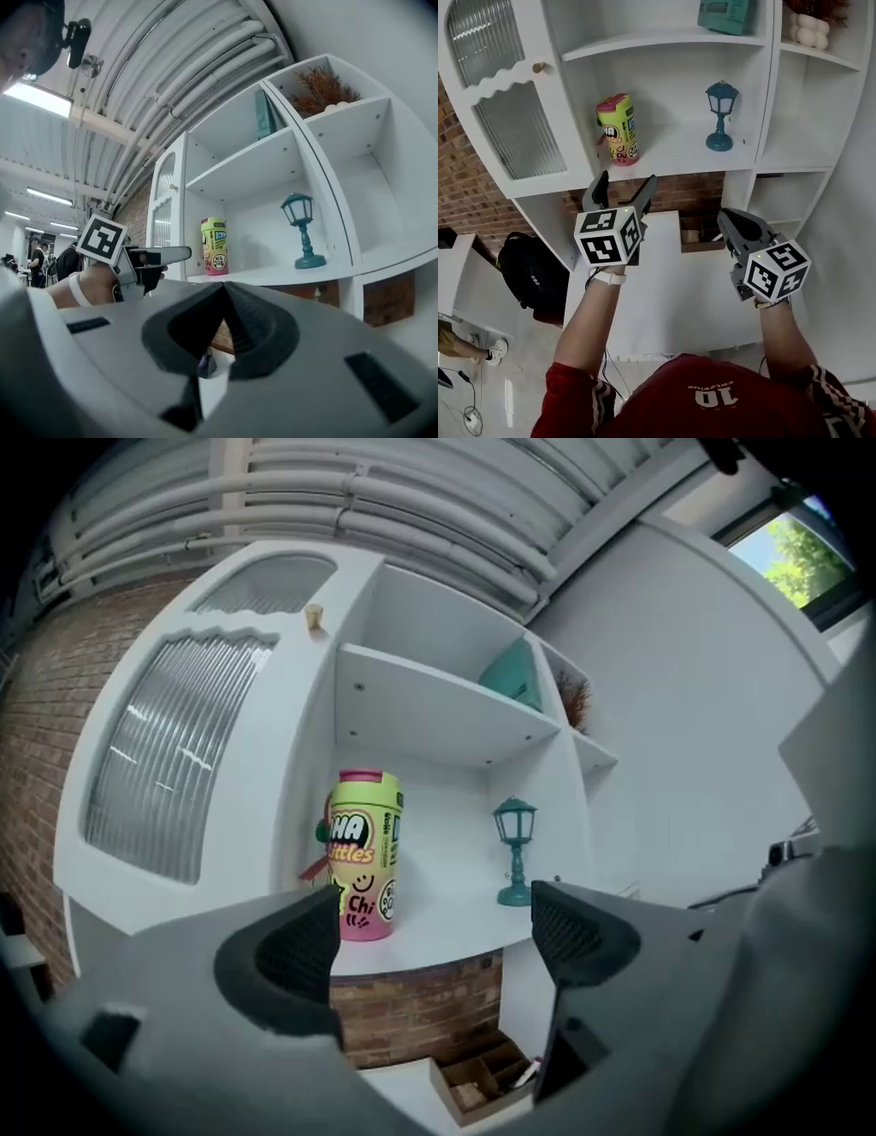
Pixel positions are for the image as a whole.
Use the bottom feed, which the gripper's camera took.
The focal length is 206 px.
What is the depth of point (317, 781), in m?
0.255
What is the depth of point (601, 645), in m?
0.680
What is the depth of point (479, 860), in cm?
47.2
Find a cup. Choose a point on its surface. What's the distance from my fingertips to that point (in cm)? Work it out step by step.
Where the fingertips would meet: at (452, 880), depth ≈ 11.0 cm
Cup: at (362, 855), depth ≈ 18.7 cm
Forward = object depth − fingertip depth = 18.7 − 11.0 = 7.7 cm
Right of the fingertips ≈ -8.2 cm
Down from the fingertips ≈ 1.4 cm
Straight-line distance = √(forward² + right² + down²) = √(7.7² + (-8.2)² + 1.4²) = 11.3 cm
